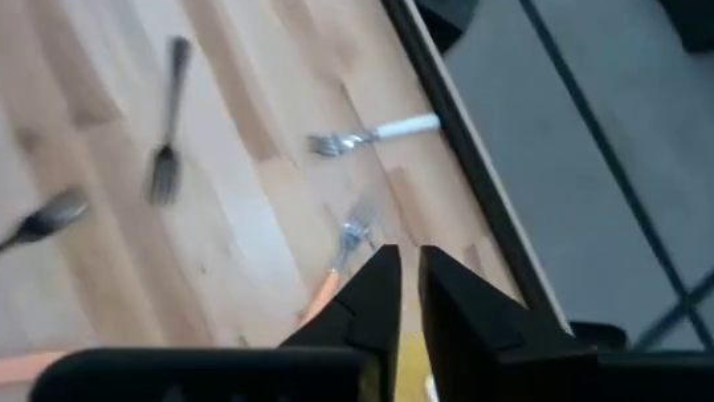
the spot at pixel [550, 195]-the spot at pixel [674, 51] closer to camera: spot at pixel [550, 195]
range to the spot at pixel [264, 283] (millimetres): 416
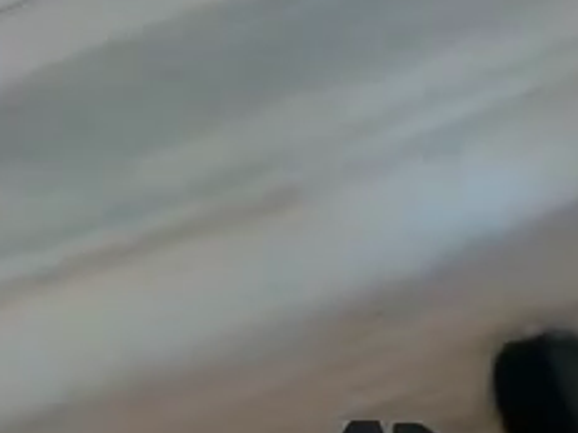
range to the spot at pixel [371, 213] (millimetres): 136
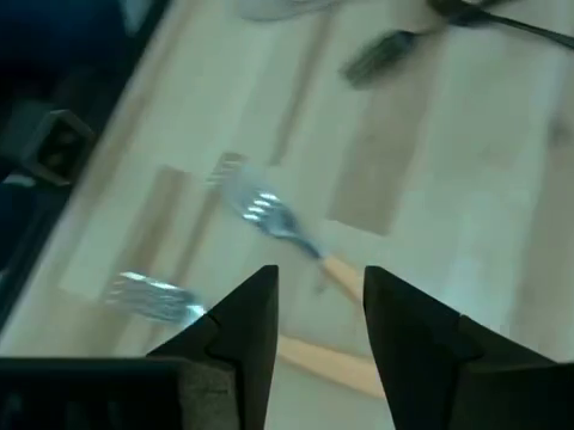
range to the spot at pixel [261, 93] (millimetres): 308
